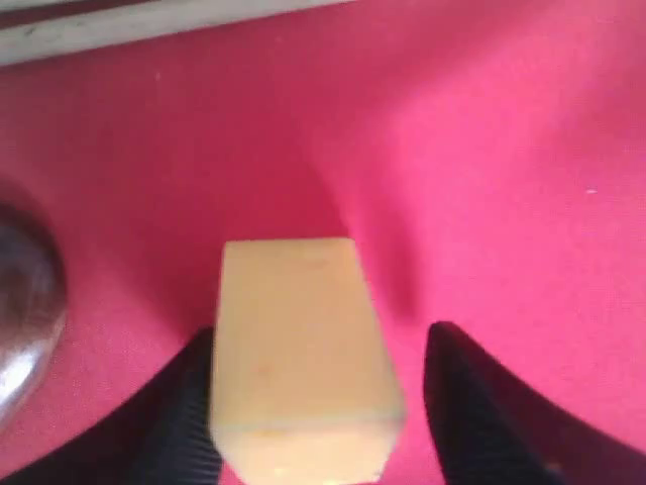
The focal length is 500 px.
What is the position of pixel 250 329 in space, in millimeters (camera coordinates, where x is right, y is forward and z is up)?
(-14, 99, -21)

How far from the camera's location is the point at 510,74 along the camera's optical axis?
120 mm

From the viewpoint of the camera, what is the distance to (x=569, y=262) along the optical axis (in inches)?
5.12

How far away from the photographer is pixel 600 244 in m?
0.129

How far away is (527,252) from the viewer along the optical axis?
0.424ft

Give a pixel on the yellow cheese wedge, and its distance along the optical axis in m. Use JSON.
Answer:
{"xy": [298, 345], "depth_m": 0.096}

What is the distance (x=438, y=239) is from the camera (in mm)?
128

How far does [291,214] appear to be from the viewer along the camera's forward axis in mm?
123

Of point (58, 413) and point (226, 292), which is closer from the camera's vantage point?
point (226, 292)

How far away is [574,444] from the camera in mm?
74

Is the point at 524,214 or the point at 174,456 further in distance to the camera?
the point at 524,214

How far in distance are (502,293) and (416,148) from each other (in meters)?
0.045

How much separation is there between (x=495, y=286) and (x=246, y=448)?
2.99 inches

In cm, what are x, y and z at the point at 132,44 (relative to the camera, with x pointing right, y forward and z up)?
(-4.2, 11.1, 3.9)

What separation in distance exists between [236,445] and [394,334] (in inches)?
2.27

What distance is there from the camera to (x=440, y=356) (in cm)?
11.7

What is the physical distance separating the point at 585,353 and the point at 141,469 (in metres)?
0.113
